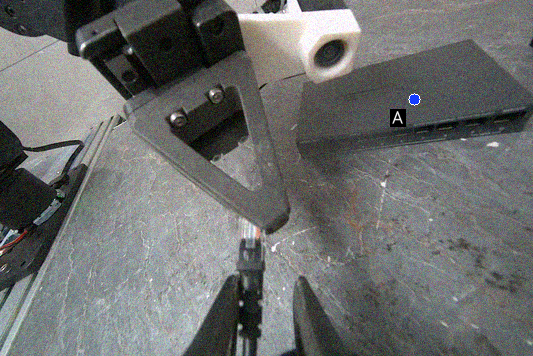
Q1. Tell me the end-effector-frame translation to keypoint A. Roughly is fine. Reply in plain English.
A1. 5 inches right, 2 inches up and 5 inches forward to reach keypoint A.

